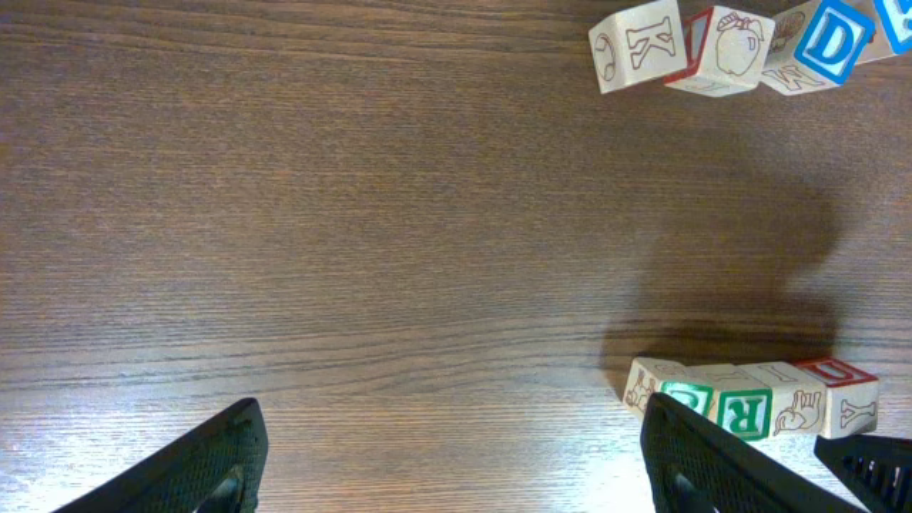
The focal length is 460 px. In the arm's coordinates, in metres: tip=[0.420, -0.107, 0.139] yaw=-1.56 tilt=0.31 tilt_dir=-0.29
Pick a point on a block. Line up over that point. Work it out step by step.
Block: at (634, 37)
Spot straight below the gripper: (428, 277)
Error right in the image ≈ 0.089 m
Error up in the image ≈ 0.112 m
Image right, in the arm's axes = (cos(yaw), sin(yaw)) = (cos(-1.56), sin(-1.56)) = (0.011, -1.000)
Image up, in the arm's axes = (-sin(yaw), cos(yaw)) = (1.000, 0.011)
Move = error right × image right + error up × image up = 0.089 × (0.011, -1.000) + 0.112 × (1.000, 0.011) = (0.113, -0.088) m
New position = tip + move = (0.420, -0.107) + (0.113, -0.088) = (0.533, -0.195) m
Distance to move = √(0.113² + (-0.088)²) = 0.143 m
Lined up before the move (within 0.02 m)? 0.143 ≥ 0.02, so no
